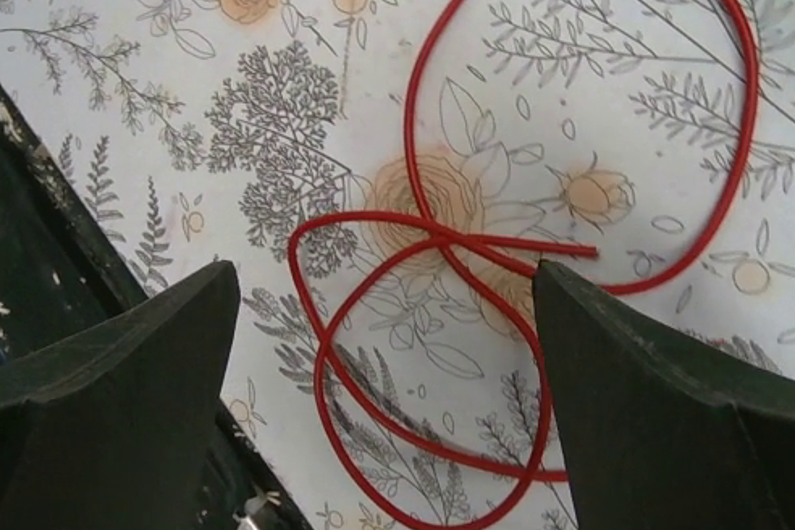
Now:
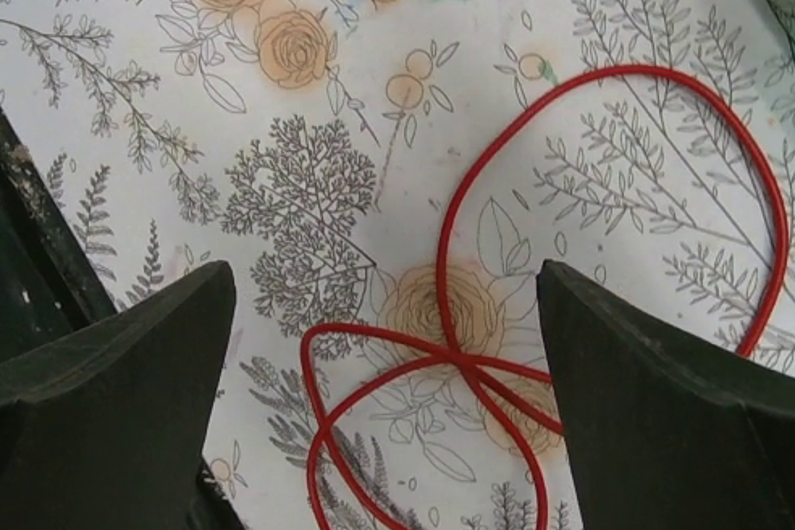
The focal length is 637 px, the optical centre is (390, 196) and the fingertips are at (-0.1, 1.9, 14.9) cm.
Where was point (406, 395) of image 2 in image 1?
[400, 298]
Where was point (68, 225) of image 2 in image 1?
[83, 203]
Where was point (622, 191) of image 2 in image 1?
[574, 39]
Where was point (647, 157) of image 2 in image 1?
out of view
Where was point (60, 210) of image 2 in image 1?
[75, 190]
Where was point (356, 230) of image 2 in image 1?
[327, 141]
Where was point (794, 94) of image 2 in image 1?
out of view
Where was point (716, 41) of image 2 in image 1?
out of view
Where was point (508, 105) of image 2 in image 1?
out of view
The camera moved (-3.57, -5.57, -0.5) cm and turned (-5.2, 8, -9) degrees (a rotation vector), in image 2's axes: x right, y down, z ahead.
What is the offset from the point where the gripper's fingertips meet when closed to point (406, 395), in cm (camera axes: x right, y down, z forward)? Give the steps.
Same point in image 1: (400, 298)
Lens distortion: small
Without the rotation = (400, 298) rotated by (5.2, -8, 9) degrees = (300, 234)
Disparity in y = 234 − 395 = -161 px
Pixels from centre = 234 − 196 = 38 px
Depth = (focal length × move down − pixels from centre × move ahead) ÷ disparity = (637 × (-5.57) − 38 × (-0.5)) ÷ (-161) = (-3548.09 − (-19)) ÷ (-161) = -3529.09 ÷ (-161) = 21.9 cm
Right of the camera = (x − centre x) × depth ÷ focal length = (406 − 390) × 21.9 ÷ 637 = 0.6 cm
Down from the camera = (y − centre y) × depth ÷ focal length = (395 − 196) × 21.9 ÷ 637 = 6.8 cm
From the fingertips = (right, down, depth) − fingertips = (0.6, 6.8, 21.9) − (-0.1, 1.9, 14.9) = (0.7, 4.9, 7.0) cm
Would the fingertips close on that exact spot? no
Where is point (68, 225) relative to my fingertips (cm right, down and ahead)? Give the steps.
Same point in image 1: (83, 203)
Lens distortion: small
Without the rotation = (83, 203) rotated by (5.2, -8, 9) degrees = (-30, 83)
Disparity in y = 83 − 225 = -142 px
Pixels from centre = 83 − 196 = -113 px
Depth = (focal length × move down − pixels from centre × move ahead) ÷ disparity = (637 × (-5.57) − (-113) × (-0.5)) ÷ (-142) = (-3548.09 − 56.5) ÷ (-142) = -3604.59 ÷ (-142) = 25.4 cm
Right of the camera = (x − centre x) × depth ÷ focal length = (68 − 390) × 25.4 ÷ 637 = -12.8 cm
Down from the camera = (y − centre y) × depth ÷ focal length = (225 − 196) × 25.4 ÷ 637 = 1.2 cm
From the fingertips = (right, down, depth) − fingertips = (-12.8, 1.2, 25.4) − (-0.1, 1.9, 14.9) = (-12.7, -0.7, 10.5) cm
Would the fingertips close on that exact spot? no
